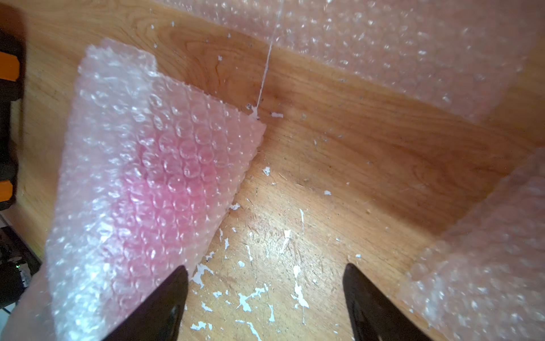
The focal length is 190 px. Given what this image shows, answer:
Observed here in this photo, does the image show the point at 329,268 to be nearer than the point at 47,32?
Yes

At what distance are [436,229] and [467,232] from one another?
0.049 ft

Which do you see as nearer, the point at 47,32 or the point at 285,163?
the point at 285,163

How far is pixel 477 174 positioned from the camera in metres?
0.110

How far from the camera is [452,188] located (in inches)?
4.53

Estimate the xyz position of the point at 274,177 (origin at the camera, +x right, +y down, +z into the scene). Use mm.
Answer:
(5, 7, 156)

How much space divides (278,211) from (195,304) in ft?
0.454

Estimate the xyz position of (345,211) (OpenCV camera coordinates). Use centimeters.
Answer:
(5.7, 3.0, 13.9)

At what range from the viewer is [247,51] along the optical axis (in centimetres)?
15.6

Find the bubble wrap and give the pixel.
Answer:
(97, 118)

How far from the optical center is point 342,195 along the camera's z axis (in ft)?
0.454

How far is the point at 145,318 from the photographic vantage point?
0.211ft

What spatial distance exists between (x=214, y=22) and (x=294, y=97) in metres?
0.096

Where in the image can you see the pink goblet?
[173, 182]

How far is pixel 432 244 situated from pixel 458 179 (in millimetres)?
41

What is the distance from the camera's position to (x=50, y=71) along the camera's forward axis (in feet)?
0.880

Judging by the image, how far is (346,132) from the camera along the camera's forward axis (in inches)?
5.28

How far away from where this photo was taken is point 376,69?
12.4cm

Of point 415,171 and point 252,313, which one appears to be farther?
point 252,313
